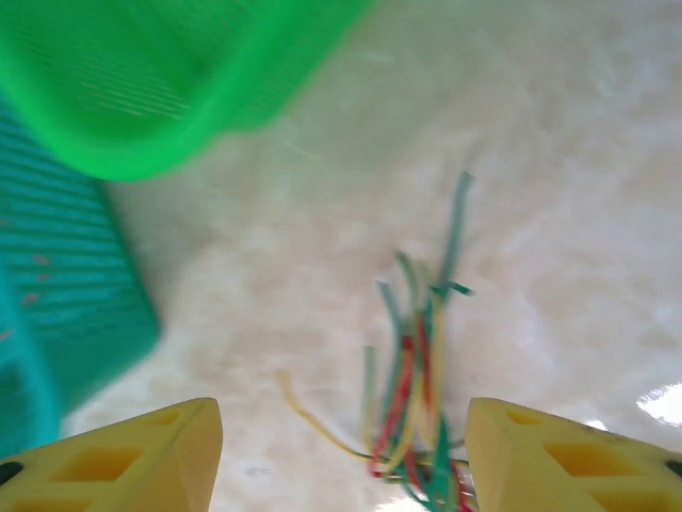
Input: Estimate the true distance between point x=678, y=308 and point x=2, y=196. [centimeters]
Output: 32.2
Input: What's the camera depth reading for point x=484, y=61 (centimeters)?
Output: 20.2
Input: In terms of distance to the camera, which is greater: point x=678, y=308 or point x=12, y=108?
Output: point x=12, y=108
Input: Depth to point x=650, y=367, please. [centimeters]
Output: 18.7
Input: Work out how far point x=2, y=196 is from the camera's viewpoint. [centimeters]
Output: 20.6
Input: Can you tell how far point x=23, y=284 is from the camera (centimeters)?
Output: 19.3
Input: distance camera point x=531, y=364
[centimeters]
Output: 20.5
